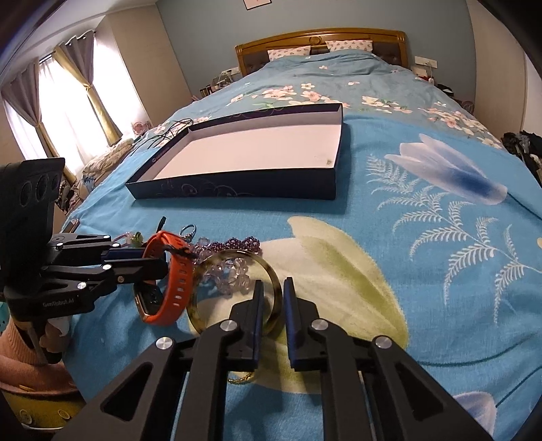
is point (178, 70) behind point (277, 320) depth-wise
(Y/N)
Y

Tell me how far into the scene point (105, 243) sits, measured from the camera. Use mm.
about 147 mm

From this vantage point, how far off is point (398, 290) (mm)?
about 108 mm

